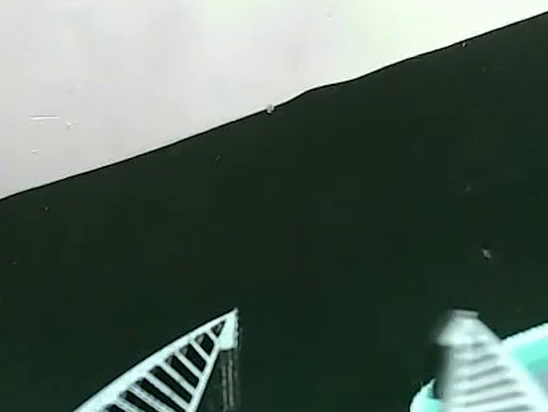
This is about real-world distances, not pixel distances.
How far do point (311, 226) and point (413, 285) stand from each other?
105 millimetres

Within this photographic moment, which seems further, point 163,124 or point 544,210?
point 163,124

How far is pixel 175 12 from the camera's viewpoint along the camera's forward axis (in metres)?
0.526

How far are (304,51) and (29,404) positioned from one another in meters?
0.396

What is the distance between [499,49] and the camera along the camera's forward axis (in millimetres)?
502

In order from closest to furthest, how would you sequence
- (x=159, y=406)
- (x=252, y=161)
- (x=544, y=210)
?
(x=159, y=406) → (x=544, y=210) → (x=252, y=161)

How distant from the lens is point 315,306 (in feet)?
1.444

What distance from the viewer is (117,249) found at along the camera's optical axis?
573 mm

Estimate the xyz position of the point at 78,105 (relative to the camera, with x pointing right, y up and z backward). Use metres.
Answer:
(-0.195, 0.100, -0.617)

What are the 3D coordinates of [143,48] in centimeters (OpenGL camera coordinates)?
(-11.8, 14.2, -55.9)

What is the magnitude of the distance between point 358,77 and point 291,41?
0.070m

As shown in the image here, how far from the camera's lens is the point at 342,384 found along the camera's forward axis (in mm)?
395

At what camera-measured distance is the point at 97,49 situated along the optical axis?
1.833 ft

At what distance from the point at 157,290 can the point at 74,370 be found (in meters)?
0.096

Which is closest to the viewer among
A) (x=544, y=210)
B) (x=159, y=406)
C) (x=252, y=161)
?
(x=159, y=406)

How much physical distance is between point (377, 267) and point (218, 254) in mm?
146

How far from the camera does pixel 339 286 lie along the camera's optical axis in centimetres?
44.1

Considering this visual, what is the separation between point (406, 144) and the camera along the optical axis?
1.603 ft

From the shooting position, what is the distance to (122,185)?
0.622 m

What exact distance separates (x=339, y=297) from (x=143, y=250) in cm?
20.8

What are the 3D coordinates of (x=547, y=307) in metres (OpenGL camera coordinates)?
(0.169, -0.063, -0.364)

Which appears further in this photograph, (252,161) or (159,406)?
(252,161)
